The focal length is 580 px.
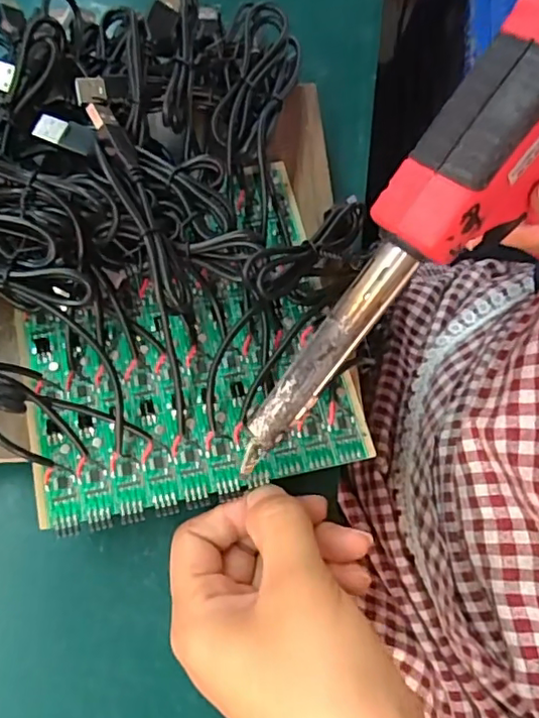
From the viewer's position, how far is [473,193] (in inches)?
7.26

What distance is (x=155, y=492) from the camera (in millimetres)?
238

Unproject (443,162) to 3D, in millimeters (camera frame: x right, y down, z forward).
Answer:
(53, -61, 187)

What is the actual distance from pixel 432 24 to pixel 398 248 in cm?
120.2

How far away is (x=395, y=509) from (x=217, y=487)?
0.16m

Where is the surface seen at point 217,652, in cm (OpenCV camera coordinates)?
(-1.9, 9.9, 19.7)

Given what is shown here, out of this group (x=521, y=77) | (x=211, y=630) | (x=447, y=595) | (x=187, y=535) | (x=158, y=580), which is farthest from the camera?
(x=447, y=595)

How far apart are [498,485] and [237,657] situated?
0.14 meters

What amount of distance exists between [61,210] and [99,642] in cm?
18.4

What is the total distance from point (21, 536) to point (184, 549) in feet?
0.27

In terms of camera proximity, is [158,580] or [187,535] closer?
[187,535]

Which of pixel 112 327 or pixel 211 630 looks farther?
pixel 112 327

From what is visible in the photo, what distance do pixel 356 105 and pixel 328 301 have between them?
0.16m

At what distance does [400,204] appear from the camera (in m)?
0.19

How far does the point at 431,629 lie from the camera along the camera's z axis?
0.34 metres

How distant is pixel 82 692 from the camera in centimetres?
23.6

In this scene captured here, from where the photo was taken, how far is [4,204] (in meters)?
0.23

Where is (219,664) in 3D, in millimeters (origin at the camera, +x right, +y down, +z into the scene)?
(-18, 103, 196)

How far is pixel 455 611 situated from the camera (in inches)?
12.61

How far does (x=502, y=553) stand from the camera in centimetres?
26.4

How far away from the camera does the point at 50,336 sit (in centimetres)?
25.3

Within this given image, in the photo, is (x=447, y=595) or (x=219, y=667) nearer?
(x=219, y=667)

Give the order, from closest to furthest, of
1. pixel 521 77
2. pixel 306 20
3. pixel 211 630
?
pixel 521 77, pixel 211 630, pixel 306 20
